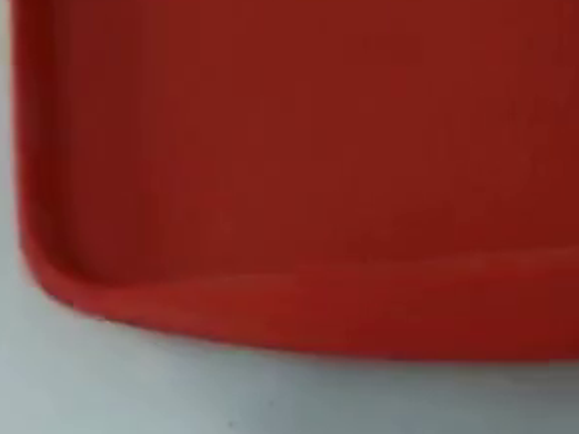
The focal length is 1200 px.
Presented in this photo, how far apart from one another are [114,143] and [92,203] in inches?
0.69

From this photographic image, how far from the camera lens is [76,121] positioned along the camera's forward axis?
315 millimetres

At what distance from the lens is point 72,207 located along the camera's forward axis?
0.304 metres

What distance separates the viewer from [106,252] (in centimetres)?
29.8

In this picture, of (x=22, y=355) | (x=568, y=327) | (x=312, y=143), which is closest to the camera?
(x=568, y=327)

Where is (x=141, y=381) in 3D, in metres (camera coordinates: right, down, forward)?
(-0.035, 0.039, 0.286)

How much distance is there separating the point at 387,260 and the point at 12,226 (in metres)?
0.095

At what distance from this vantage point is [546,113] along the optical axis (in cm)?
31.6

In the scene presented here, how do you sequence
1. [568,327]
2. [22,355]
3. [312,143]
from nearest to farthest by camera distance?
[568,327]
[22,355]
[312,143]

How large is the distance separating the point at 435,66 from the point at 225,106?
0.055 meters

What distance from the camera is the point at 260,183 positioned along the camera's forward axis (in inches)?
12.11

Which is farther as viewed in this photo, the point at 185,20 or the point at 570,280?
the point at 185,20

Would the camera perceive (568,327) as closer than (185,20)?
Yes

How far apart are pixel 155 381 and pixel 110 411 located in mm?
13

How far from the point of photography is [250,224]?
11.90 inches

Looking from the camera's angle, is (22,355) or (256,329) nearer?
(256,329)

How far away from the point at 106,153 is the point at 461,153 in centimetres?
9.0

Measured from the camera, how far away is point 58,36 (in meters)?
0.326

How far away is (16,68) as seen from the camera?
0.315 meters

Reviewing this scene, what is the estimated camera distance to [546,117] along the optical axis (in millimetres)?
316

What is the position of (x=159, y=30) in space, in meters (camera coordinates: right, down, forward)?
(-0.035, -0.049, 0.327)

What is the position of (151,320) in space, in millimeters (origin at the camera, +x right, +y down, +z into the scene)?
(-31, 23, 273)

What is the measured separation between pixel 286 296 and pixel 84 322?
0.053m
